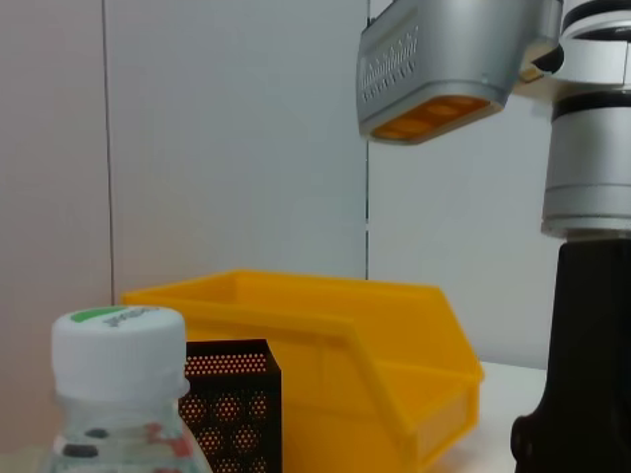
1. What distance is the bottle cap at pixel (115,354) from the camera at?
~186mm
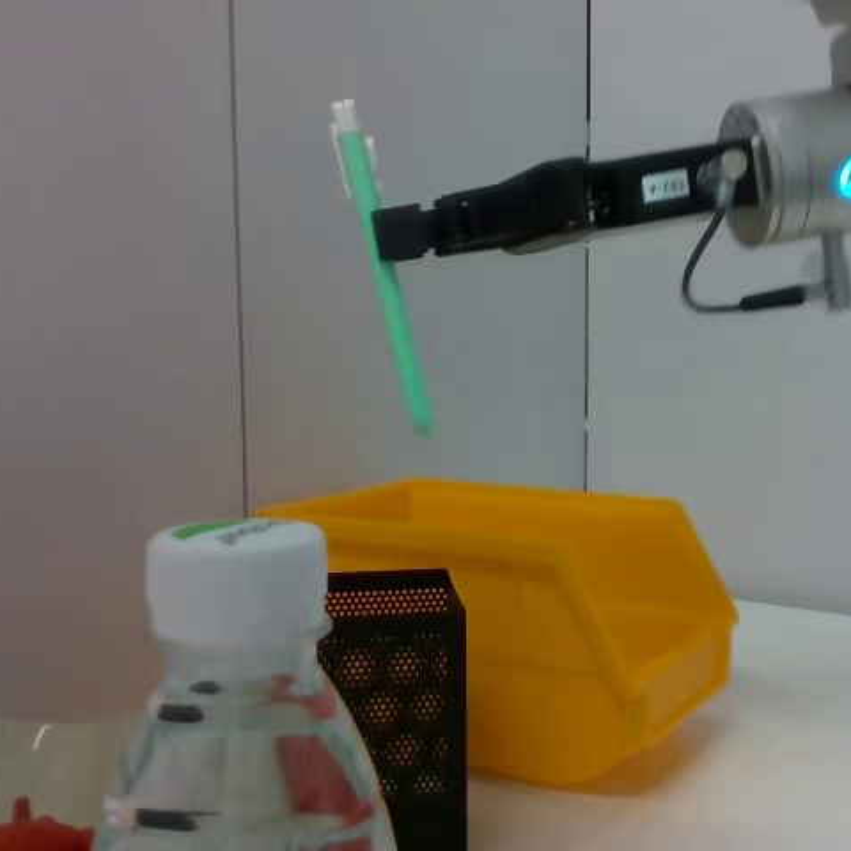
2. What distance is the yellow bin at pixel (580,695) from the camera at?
~482mm
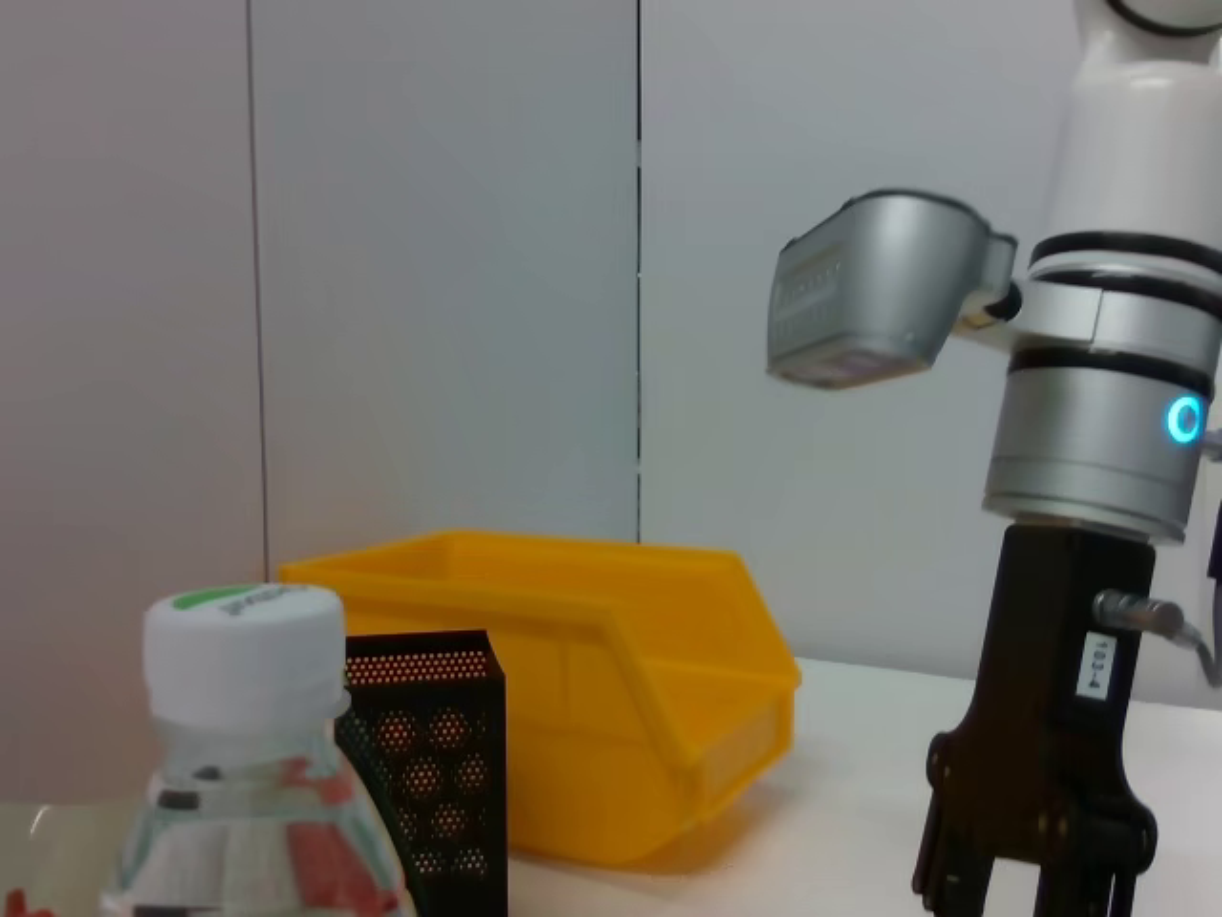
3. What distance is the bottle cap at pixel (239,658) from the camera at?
~182mm
